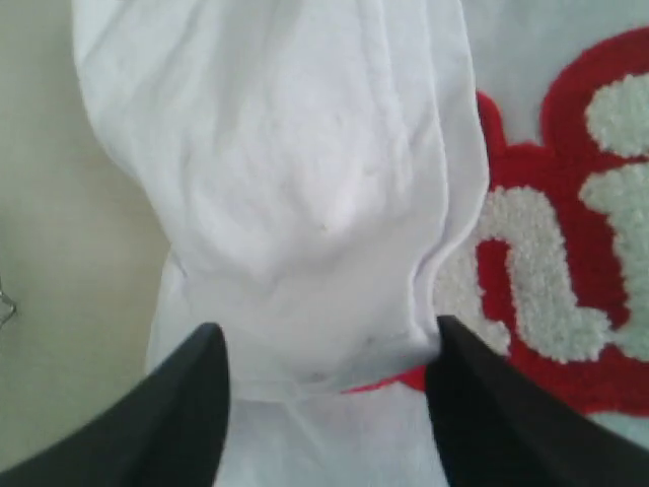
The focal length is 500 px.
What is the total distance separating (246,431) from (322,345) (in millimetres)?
51

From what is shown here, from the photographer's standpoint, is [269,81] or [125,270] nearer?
[269,81]

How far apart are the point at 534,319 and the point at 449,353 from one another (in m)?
0.036

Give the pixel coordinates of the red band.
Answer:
(494, 279)

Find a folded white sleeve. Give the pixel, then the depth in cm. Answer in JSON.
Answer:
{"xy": [304, 203], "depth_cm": 15.4}

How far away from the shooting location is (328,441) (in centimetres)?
15.3

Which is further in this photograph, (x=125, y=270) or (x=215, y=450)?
(x=125, y=270)

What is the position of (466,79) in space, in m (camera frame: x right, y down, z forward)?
(0.039, -0.039, 0.136)

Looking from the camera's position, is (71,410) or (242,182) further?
(71,410)

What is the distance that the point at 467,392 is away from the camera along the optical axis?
0.088m

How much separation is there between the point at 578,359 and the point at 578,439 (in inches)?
2.13

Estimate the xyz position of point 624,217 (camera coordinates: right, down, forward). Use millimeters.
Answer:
(66, -1, 110)

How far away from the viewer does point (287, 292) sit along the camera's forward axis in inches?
6.30

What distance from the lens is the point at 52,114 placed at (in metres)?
0.280

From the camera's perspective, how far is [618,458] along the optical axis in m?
0.064

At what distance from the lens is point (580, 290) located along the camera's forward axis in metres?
0.116

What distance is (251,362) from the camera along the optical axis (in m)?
0.162

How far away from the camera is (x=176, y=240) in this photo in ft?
0.585

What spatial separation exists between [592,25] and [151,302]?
18.4 cm
